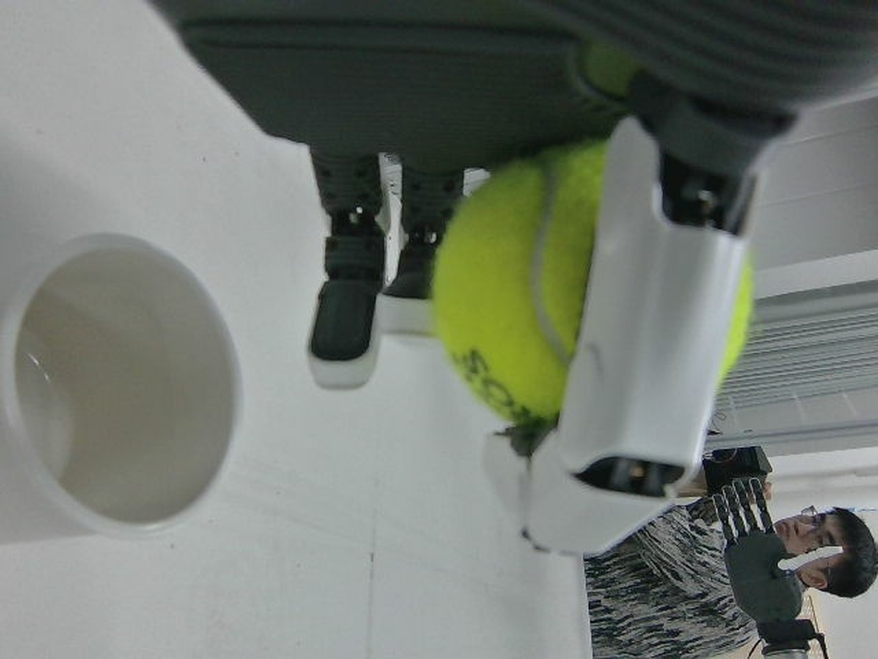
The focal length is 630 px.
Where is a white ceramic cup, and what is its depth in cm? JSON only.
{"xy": [117, 390], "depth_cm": 26.2}
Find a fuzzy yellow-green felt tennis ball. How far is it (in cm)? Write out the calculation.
Location: (549, 287)
Edges: (489, 404), (530, 161)
Size in the image = sqrt((530 - 489)^2 + (404 - 161)^2) = 246 px
Physical size: about 4.4 cm
Depth = focal length * physical size / size in the image = 630 * 4.4 / 246 = 11.3 cm
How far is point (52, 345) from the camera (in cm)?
26.1
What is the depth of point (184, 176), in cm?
37.3
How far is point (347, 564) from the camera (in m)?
0.480
